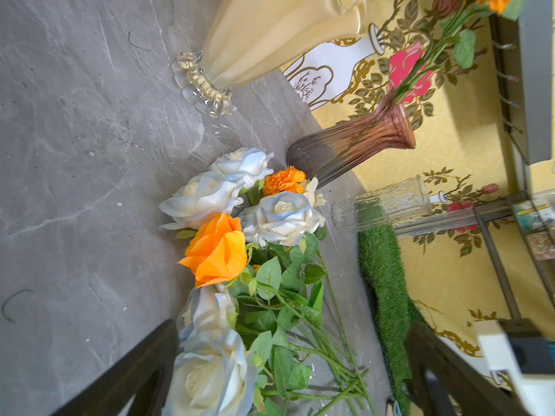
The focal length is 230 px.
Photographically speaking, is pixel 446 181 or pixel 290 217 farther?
pixel 446 181

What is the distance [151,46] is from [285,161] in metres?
0.265

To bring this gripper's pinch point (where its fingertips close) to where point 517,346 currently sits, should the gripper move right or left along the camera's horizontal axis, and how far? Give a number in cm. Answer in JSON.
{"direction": "right", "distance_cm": 19.2}

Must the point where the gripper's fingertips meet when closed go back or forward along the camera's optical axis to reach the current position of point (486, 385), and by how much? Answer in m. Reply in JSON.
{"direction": "back", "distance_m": 0.035}

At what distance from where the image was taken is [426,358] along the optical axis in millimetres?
79

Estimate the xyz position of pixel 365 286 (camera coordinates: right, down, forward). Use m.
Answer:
(0.225, 0.185, 0.584)

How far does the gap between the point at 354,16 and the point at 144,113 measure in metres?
0.246

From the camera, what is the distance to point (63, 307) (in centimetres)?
18.9

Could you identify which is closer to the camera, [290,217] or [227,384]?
[227,384]

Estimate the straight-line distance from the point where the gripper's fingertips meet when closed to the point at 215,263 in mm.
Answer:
131

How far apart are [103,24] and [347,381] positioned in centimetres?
59.5

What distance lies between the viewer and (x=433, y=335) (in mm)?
80

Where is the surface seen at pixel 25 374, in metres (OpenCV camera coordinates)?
(-0.171, 0.105, 0.169)

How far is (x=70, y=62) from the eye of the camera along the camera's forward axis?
0.764 ft

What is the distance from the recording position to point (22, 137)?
196 mm

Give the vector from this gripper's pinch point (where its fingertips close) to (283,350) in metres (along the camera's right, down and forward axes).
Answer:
(0.003, 0.107, 0.179)

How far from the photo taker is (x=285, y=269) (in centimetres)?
30.3

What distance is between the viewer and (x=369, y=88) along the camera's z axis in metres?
0.568

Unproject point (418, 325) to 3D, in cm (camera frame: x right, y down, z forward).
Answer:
(5.4, 4.2, 8.7)

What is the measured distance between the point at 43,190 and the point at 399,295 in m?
0.803

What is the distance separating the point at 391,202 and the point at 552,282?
46.4cm

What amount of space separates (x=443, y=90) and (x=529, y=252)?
44.9 centimetres

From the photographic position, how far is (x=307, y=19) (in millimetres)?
211

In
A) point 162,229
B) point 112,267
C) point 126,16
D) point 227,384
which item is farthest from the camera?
point 126,16

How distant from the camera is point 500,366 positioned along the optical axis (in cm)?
19.1

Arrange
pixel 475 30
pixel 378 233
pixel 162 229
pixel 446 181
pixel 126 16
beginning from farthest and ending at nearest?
pixel 446 181
pixel 378 233
pixel 475 30
pixel 126 16
pixel 162 229
